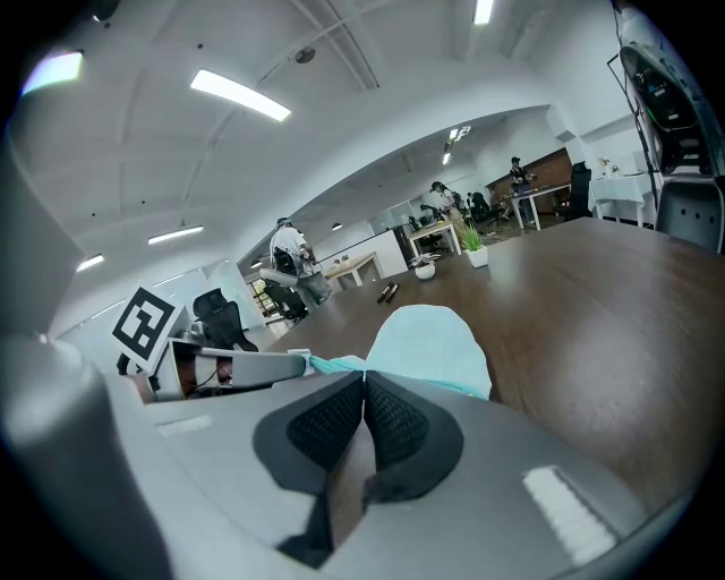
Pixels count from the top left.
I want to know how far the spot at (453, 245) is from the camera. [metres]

3.437 metres or so.

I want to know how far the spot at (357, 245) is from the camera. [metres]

3.006 metres or so.

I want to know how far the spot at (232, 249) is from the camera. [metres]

4.171 metres or so.

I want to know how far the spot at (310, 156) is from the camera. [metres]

2.615 metres or so.

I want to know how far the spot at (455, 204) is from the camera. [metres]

2.758 metres or so.

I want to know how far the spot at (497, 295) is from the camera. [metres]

0.271 metres or so.

